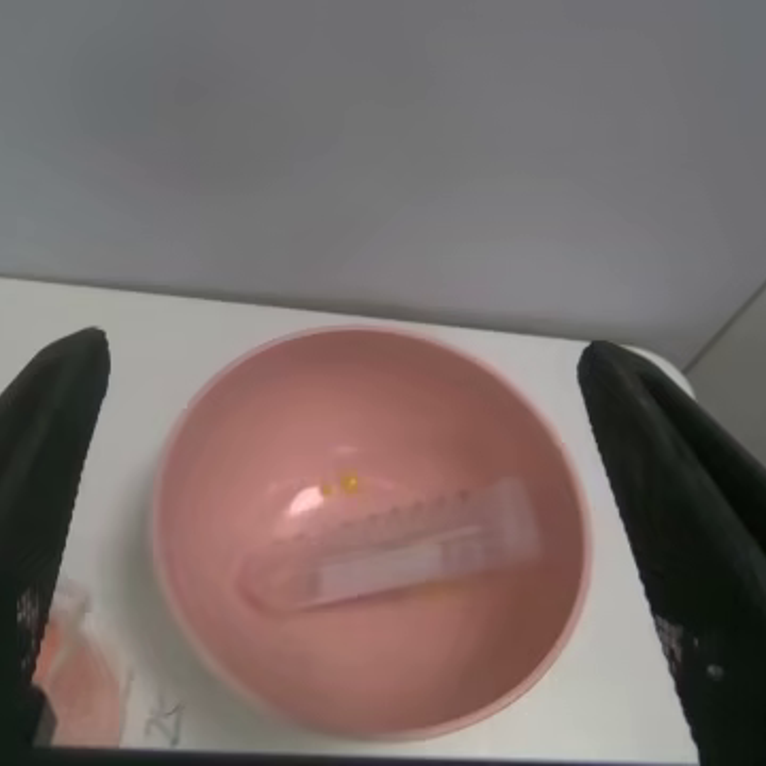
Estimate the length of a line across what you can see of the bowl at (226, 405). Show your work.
Real size ≈ 14.5 cm
Edges: (152, 533), (588, 533)
Size in the image = 588 − 152 = 436 px
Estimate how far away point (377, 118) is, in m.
0.270
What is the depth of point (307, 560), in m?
0.289
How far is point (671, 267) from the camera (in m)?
0.322
